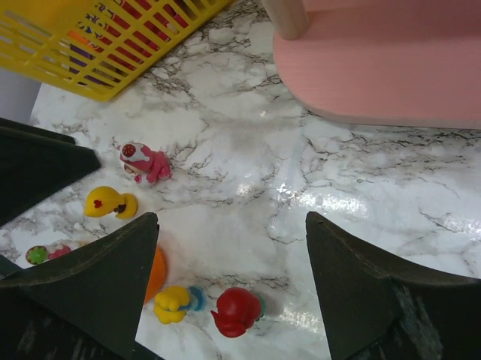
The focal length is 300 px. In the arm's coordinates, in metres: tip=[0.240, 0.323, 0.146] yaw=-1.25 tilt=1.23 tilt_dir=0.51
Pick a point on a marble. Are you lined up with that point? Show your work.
Marble: at (258, 163)
Going straight down, the gripper lands at: (304, 243)
Offset right in the picture ≈ -0.040 m
Offset up in the picture ≈ 0.082 m
Picture right, in the arm's axes = (cos(yaw), sin(yaw)) = (cos(-1.25), sin(-1.25)) = (0.315, -0.949)
Picture up, in the arm's axes = (-sin(yaw), cos(yaw)) = (0.949, 0.315)
Move = offset right × picture right + offset up × picture up = -0.040 × (0.315, -0.949) + 0.082 × (0.949, 0.315) = (0.065, 0.064) m
Goal = tip + move = (0.240, 0.323) + (0.065, 0.064) = (0.305, 0.387) m
Distance to move = √(0.065² + 0.064²) = 0.091 m
Lined up (within 0.02 m)? 0.091 ≥ 0.02, so no
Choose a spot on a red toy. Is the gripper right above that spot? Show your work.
Red toy: at (239, 307)
Going straight down, the gripper lands at: (304, 243)
Offset right in the picture ≈ -0.043 m
Offset up in the picture ≈ -0.049 m
Picture right, in the arm's axes = (cos(yaw), sin(yaw)) = (cos(-1.25), sin(-1.25)) = (0.315, -0.949)
Picture up, in the arm's axes = (-sin(yaw), cos(yaw)) = (0.949, 0.315)
Move = offset right × picture right + offset up × picture up = -0.043 × (0.315, -0.949) + (-0.049) × (0.949, 0.315) = (-0.060, 0.025) m
Goal = tip + move = (0.240, 0.323) + (-0.060, 0.025) = (0.180, 0.348) m
Distance to move = √((-0.060)² + 0.025²) = 0.065 m
Lined up (within 0.02 m)? 0.065 ≥ 0.02, so no
